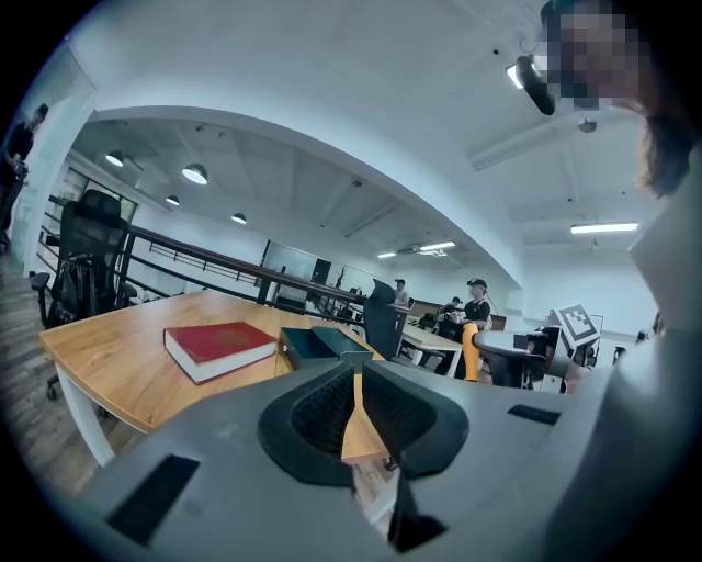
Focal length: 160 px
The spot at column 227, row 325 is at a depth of 0.43 m.
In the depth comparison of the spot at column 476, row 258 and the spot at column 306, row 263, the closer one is the spot at column 476, row 258.
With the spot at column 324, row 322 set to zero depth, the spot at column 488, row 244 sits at 1.03 m.
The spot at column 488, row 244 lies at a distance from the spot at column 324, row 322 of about 2.65 m.
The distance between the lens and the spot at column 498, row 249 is 2.28 m.
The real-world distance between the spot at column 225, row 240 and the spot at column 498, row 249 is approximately 7.12 m.
